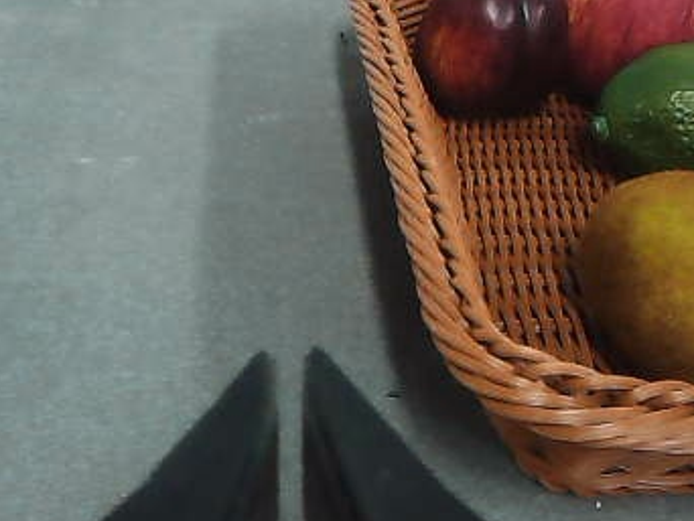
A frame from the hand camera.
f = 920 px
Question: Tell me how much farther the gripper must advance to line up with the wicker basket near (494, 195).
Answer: Approx. 8.4 in

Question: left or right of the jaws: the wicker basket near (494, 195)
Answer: Right

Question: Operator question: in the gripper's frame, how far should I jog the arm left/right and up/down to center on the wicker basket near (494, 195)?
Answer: 3.0 in to the right; 2.5 in down

